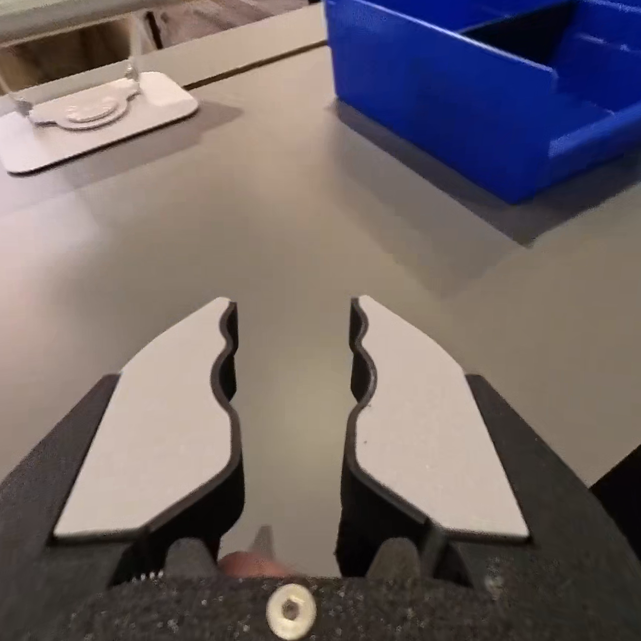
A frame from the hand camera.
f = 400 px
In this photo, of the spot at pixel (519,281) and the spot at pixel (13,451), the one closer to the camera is the spot at pixel (13,451).
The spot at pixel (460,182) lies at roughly 36.3 centimeters from the camera.
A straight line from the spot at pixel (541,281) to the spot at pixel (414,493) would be 26.2 centimeters long.
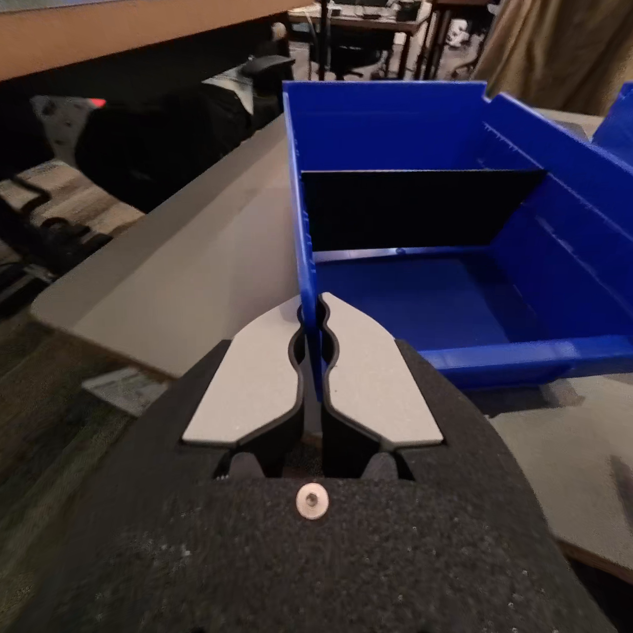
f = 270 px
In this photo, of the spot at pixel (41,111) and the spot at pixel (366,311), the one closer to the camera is the spot at pixel (366,311).
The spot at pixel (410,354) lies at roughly 8.9 centimeters from the camera.
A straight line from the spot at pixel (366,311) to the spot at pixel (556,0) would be 174.4 centimeters long.
